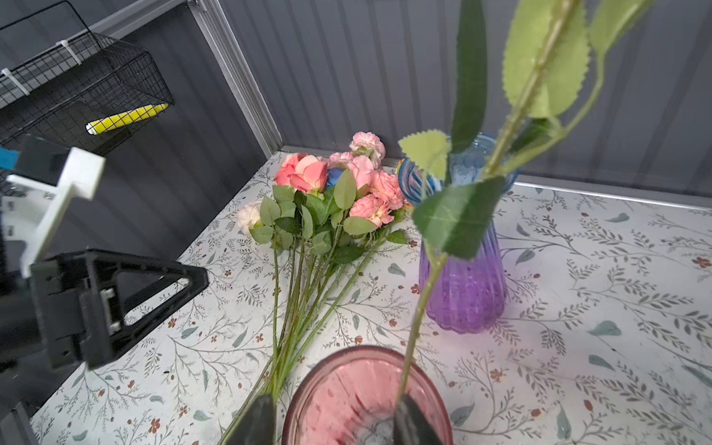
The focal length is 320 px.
depth reading for the point at (387, 376) (cm): 20.8
3D distance between the point at (340, 261) and the point at (281, 273) (cm): 13.7
range to the point at (670, 405) (cm): 32.5
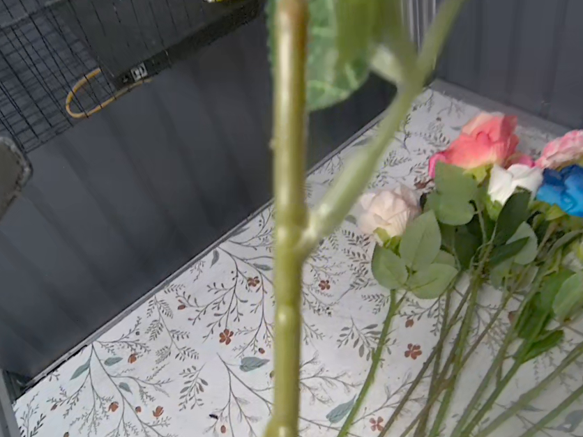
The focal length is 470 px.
depth reading for the point at (574, 351) (cm): 41.9
3D distance between the point at (391, 227) and the point at (574, 351) (cm): 20.9
range to the point at (535, 102) (cm): 66.9
